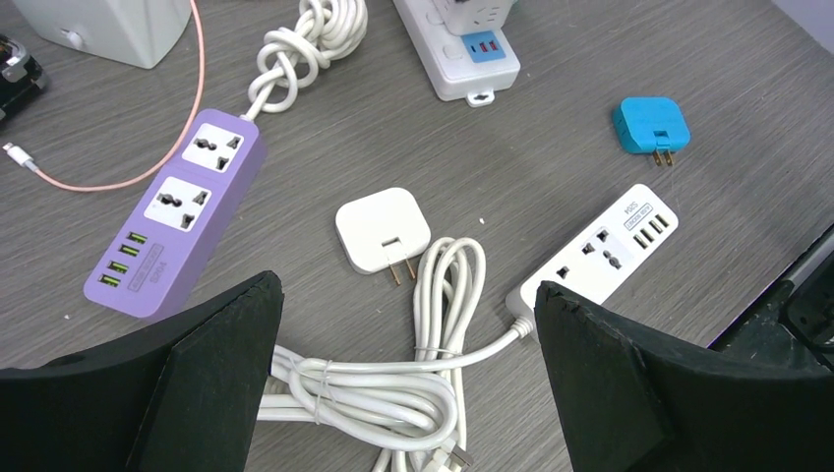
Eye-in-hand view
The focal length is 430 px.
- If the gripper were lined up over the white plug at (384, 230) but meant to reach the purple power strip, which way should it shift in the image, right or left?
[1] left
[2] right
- [1] left
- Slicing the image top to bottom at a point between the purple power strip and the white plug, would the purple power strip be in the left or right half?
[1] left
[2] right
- [1] left
